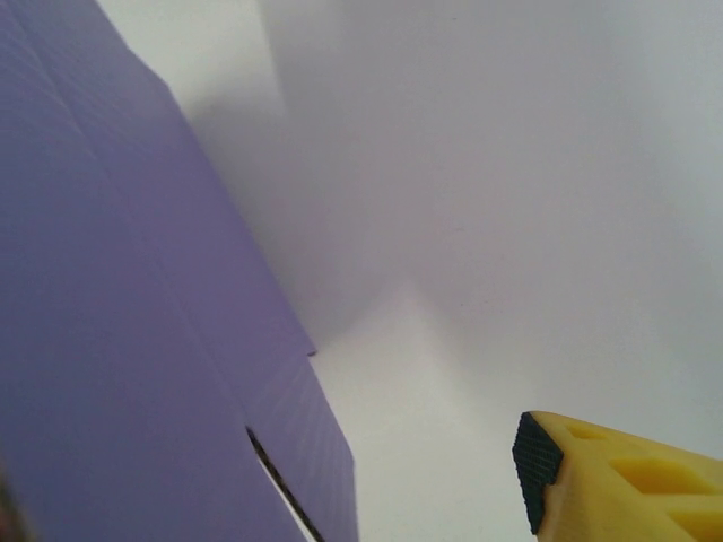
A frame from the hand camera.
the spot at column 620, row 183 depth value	8.5 in.
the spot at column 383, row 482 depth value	8.7 in.
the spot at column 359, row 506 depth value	8.7 in.
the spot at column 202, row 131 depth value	9.3 in.
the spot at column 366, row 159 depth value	9.0 in.
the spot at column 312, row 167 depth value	9.0 in.
